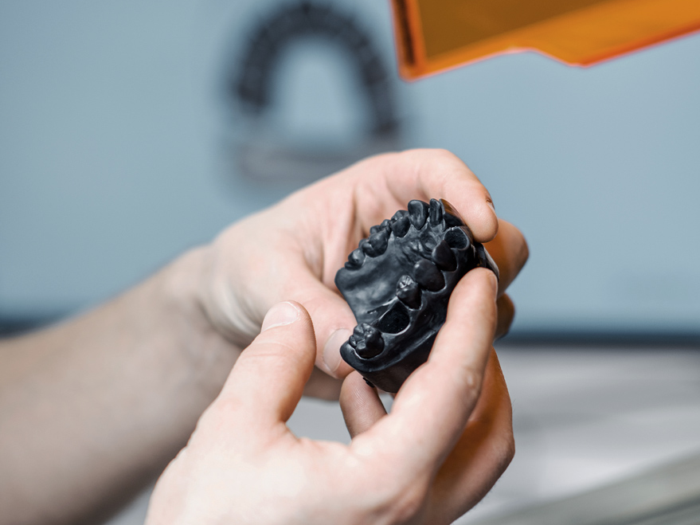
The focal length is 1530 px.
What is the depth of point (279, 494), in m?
0.455
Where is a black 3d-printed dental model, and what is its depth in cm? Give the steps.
Location: (405, 289)
Edges: (365, 378), (443, 202)
Span in pixels = √((443 − 365)² + (378 − 202)²) = 193 px
True span ≈ 6.5 cm
Distance = focal length × true span ÷ span in pixels = 1530 × 6.5 ÷ 193 = 51.5 cm
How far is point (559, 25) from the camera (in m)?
0.607
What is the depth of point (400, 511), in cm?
45.7
